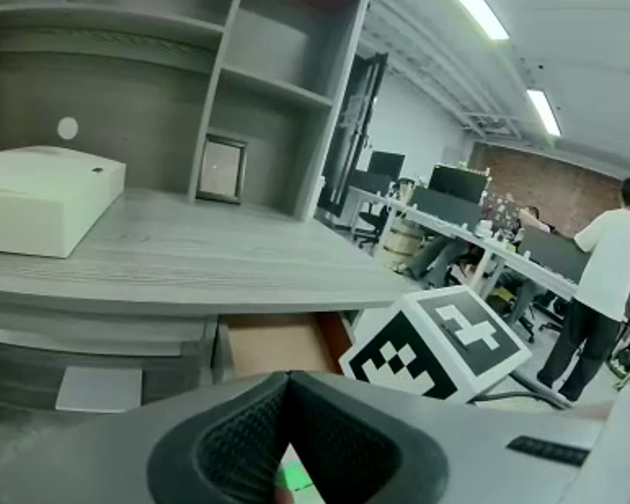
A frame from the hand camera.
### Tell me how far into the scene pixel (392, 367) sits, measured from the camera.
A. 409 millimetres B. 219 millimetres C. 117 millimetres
C. 117 millimetres

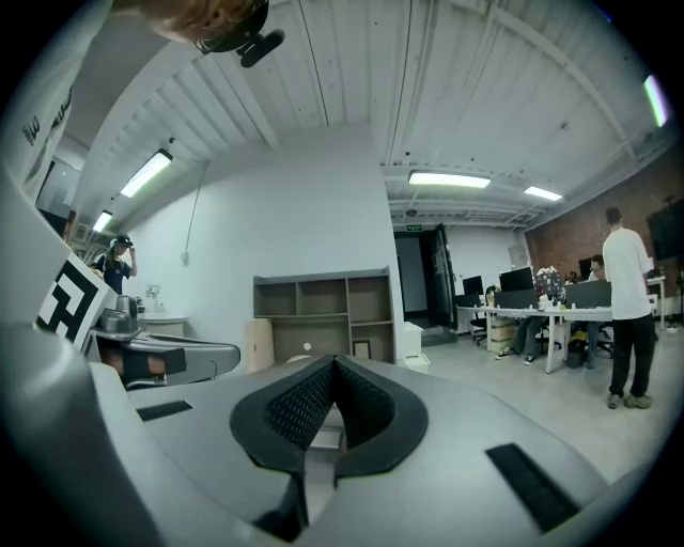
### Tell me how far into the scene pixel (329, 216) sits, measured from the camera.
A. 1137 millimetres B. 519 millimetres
A. 1137 millimetres

